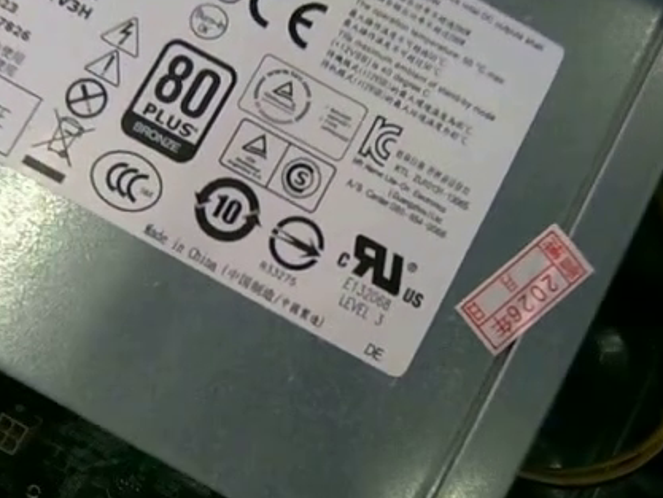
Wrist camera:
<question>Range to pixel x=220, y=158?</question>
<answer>The camera is 6.9 centimeters from pixel x=220, y=158.</answer>
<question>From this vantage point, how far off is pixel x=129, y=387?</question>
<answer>The depth is 6.4 centimeters.</answer>
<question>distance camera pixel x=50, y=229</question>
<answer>Roughly 6.5 centimeters from the viewpoint.</answer>
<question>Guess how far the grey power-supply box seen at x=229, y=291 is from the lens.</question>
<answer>Approximately 6.7 centimeters.</answer>
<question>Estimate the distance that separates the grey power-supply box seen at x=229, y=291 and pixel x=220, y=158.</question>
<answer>It comes to 1.5 centimeters.</answer>
